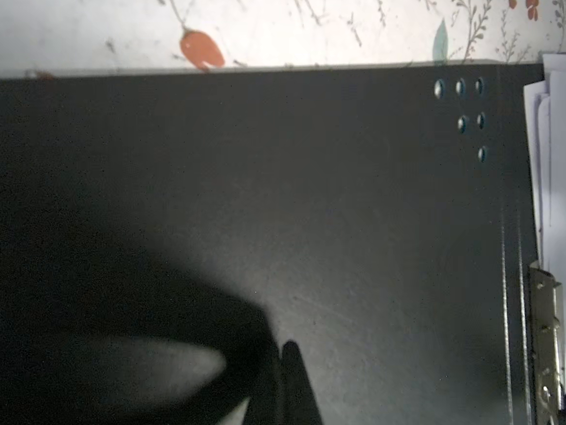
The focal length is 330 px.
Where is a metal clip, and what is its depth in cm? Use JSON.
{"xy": [546, 318], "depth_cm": 18.4}
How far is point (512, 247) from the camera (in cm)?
17.4
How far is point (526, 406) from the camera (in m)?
0.187
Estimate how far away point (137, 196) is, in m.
0.078
